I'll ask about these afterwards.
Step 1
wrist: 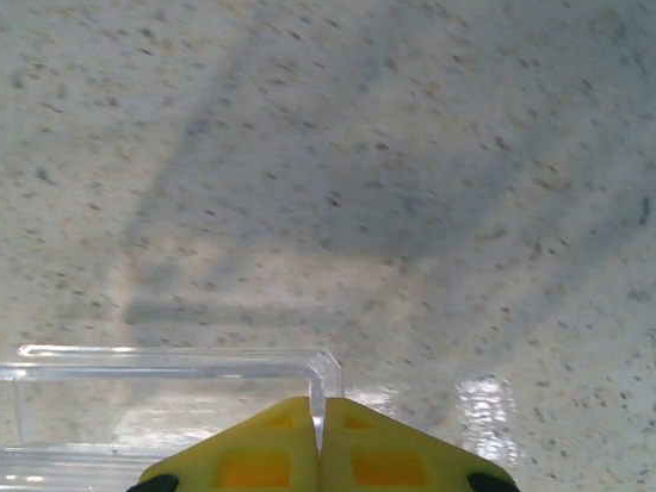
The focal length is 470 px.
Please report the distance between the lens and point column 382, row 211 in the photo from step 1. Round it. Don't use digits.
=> Fifteen centimetres
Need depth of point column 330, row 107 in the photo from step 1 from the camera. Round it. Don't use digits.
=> Fourteen centimetres
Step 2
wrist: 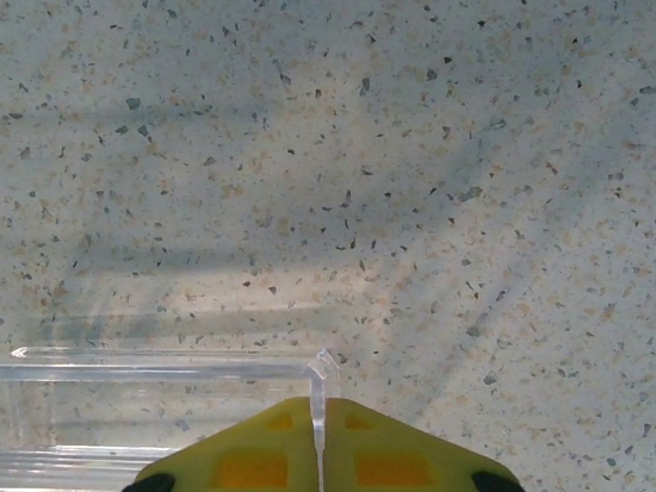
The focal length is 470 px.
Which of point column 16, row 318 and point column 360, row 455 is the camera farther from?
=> Point column 16, row 318
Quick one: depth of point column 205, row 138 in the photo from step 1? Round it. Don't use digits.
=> Fifteen centimetres
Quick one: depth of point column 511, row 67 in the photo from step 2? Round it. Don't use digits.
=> Fourteen centimetres
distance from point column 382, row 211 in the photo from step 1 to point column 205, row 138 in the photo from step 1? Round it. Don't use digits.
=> Six centimetres
